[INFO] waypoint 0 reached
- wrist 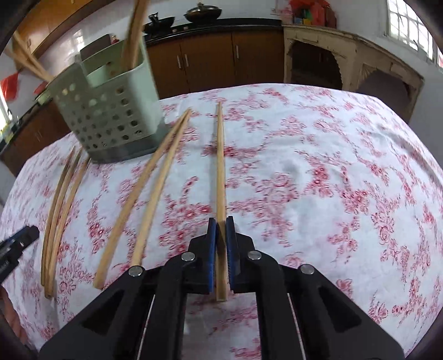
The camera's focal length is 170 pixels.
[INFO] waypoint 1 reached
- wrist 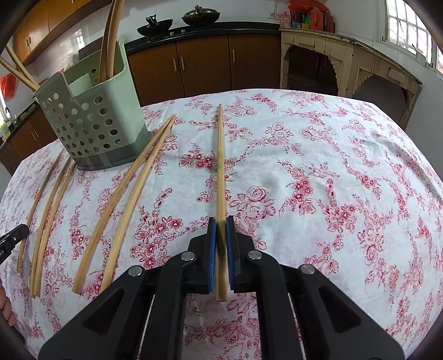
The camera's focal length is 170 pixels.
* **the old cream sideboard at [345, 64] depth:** 43.2 cm
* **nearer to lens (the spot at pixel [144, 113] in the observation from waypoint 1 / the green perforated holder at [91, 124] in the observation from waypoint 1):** the green perforated holder at [91, 124] in the observation from waypoint 1
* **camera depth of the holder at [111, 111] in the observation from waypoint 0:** 14.7 cm
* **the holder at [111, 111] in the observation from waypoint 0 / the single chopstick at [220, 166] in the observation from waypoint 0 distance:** 13.6 cm
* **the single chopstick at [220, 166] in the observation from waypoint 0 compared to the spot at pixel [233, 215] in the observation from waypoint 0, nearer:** the spot at pixel [233, 215] in the observation from waypoint 0
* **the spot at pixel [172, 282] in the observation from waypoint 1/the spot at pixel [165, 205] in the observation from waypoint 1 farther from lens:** the spot at pixel [165, 205] in the observation from waypoint 1
